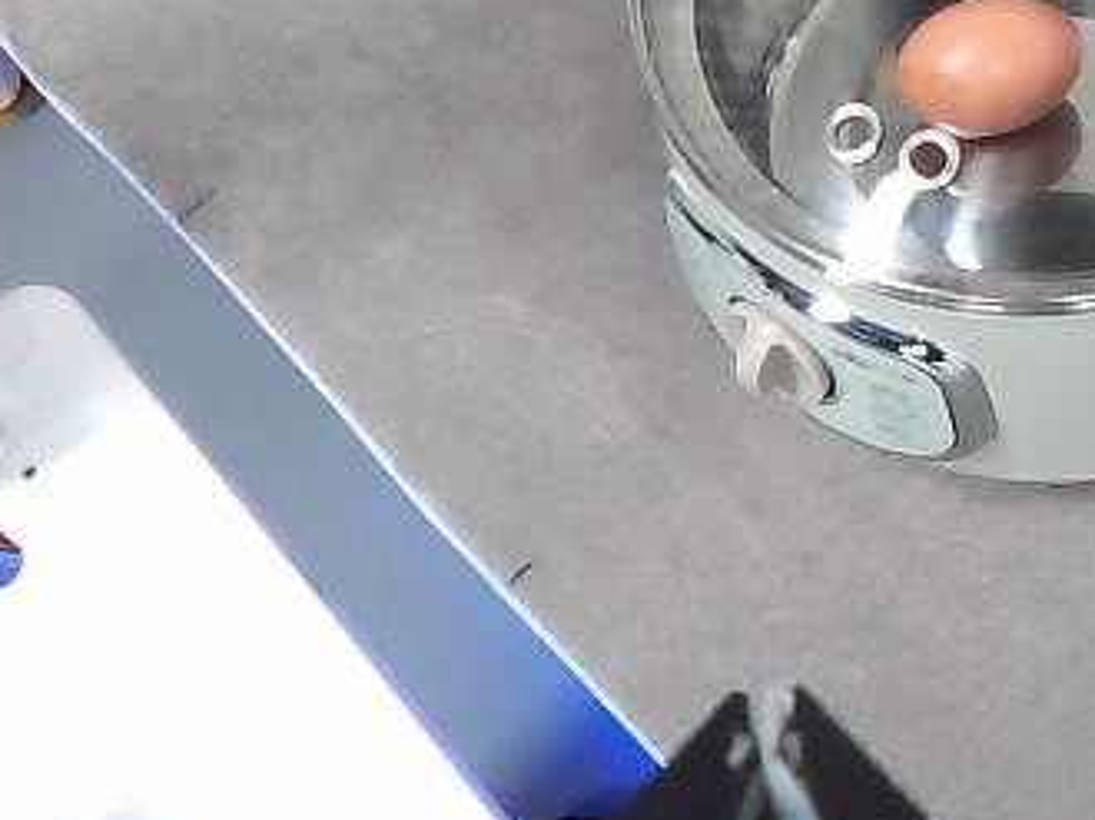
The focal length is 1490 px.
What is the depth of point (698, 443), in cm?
52.8
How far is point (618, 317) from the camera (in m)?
0.554
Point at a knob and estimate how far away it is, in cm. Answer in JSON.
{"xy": [778, 363], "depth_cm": 44.2}
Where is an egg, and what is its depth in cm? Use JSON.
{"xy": [990, 64], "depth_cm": 42.9}
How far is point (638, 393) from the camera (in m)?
0.540
